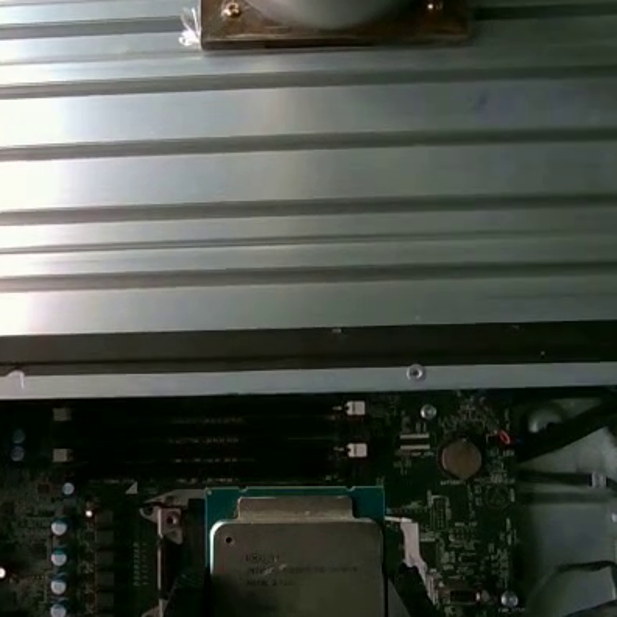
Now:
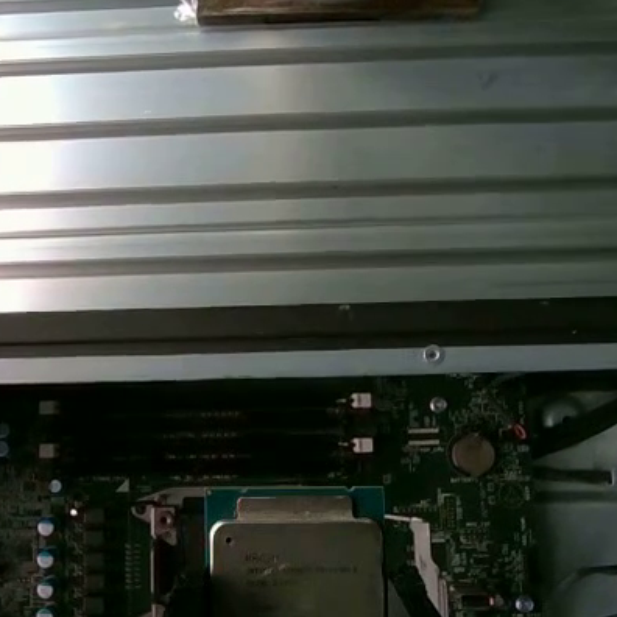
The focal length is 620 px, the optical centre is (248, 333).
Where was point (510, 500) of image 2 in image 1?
[496, 502]
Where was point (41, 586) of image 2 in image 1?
[54, 582]
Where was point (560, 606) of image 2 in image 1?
[540, 601]
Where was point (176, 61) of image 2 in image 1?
[181, 84]
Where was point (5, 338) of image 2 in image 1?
[32, 358]
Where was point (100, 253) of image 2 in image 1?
[109, 267]
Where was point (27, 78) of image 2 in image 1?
[39, 100]
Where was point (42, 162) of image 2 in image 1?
[54, 180]
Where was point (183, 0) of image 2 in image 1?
[187, 26]
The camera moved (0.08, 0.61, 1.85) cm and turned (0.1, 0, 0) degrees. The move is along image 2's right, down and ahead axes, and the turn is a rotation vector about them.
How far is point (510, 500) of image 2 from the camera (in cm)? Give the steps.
In image 1: (496, 502)
Lens distortion: small
With the camera's turn undone = (496, 502) rotated by (-0.1, 0, 0) degrees = (496, 503)
Shift in x = 496 − 510 = -14 px
Pixels from centre = 496 − 248 = 248 px
Depth = (focal length × move right − pixels from centre × move ahead) / shift = (620 × 0.08 − 248 × 1.85) / (-14) = (49.6 − 458.8) / (-14) = -409.2 / (-14) = 29.2 cm
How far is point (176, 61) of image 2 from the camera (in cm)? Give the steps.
In image 1: (181, 84)
Lens distortion: small
With the camera's turn undone = (181, 84) rotated by (-0.1, 0, 0) degrees = (181, 85)
Shift in y = 85 − 61 = 24 px
Pixels from centre = 85 − 333 = -248 px
Depth = (focal length × move down − pixels from centre × move ahead) / shift = (620 × 0.61 − (-248) × 1.85) / 24 = (378.2 − (-458.8)) / 24 = 837 / 24 = 34.9 cm
